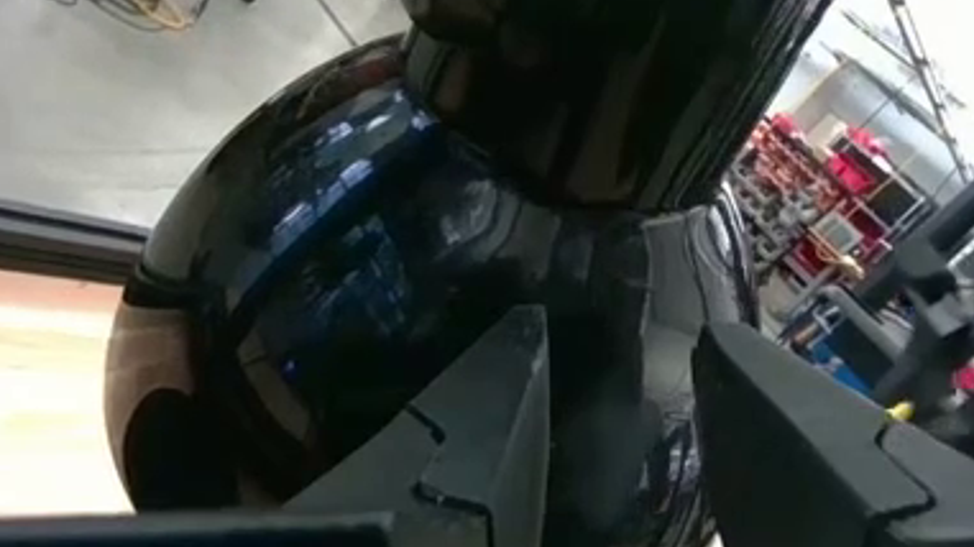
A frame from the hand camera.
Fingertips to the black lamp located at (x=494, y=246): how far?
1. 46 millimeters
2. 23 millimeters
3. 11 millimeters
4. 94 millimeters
2

